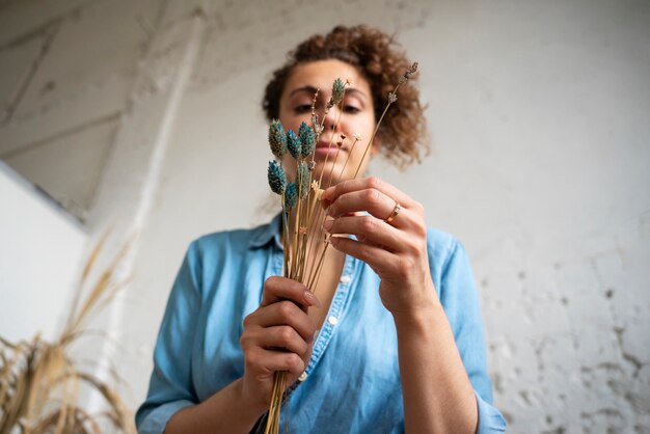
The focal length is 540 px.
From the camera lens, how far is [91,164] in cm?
227

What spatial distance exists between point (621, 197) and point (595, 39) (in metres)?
0.49

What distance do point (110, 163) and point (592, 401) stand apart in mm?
1862

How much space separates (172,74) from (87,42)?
828mm

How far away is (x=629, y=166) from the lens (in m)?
1.25

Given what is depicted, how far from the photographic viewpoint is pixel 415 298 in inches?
24.6

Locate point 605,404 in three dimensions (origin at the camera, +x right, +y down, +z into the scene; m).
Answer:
(0.55, 0.36, 1.06)

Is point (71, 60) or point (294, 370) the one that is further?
point (71, 60)

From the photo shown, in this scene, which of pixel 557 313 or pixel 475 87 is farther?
pixel 475 87

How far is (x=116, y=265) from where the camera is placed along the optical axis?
1853 millimetres

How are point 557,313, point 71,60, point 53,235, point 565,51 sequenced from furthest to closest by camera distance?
point 71,60 → point 53,235 → point 565,51 → point 557,313

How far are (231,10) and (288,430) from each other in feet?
6.76

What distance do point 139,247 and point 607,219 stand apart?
4.80 feet

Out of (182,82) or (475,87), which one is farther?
(182,82)

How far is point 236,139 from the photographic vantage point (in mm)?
1955

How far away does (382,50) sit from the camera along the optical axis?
1.16m

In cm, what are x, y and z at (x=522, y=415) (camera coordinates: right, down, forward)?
(41, 41, 112)

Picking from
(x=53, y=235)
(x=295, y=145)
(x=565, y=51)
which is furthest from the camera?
(x=53, y=235)

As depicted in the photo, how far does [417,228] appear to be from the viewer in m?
0.61

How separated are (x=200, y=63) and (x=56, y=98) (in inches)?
33.8

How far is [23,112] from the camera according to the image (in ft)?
8.83

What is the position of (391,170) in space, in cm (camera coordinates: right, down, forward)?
(19, -13, 155)

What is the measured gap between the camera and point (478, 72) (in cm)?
159
